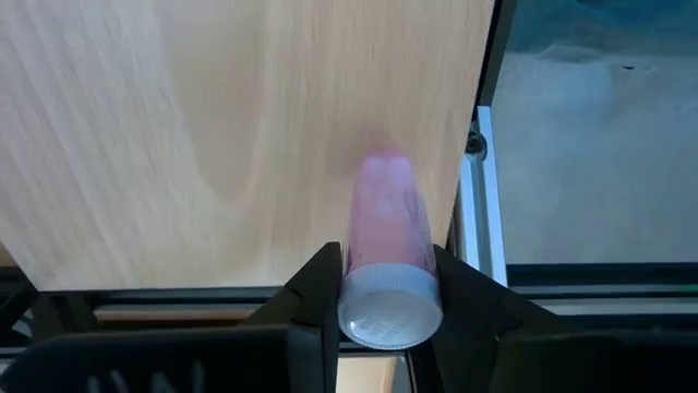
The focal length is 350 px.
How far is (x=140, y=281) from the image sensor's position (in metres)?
0.172

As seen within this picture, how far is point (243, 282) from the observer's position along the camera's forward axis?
17.5cm

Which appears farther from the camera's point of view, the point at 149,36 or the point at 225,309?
the point at 225,309

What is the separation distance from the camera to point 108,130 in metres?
0.127

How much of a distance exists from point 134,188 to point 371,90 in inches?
4.02

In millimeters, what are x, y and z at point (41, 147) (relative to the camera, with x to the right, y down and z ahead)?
(-116, -19, 130)

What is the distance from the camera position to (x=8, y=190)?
5.52 inches

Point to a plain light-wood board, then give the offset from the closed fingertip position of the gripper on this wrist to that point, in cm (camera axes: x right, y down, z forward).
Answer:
(218, 130), offset (-5.9, -4.4, 1.9)

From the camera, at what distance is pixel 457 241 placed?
153 millimetres

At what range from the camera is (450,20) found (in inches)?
4.28

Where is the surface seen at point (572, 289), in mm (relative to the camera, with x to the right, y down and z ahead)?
(142, 58, 226)

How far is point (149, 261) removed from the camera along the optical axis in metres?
0.165

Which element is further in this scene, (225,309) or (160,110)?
(225,309)

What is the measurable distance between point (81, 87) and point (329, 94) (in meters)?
0.084

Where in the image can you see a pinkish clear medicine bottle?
[381,213]

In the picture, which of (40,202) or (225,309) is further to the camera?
(225,309)

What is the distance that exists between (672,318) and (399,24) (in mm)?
289

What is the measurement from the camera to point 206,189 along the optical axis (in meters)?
0.143

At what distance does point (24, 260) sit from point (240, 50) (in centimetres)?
14.6
